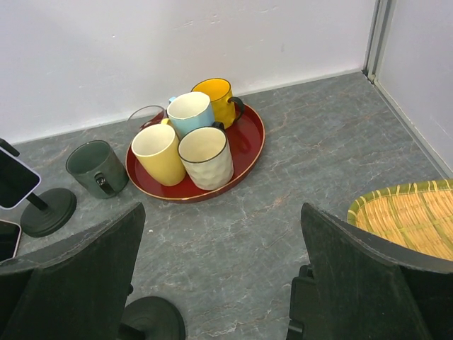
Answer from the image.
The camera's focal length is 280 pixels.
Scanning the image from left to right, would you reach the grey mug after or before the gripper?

before

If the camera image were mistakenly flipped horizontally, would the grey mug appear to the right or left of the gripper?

right

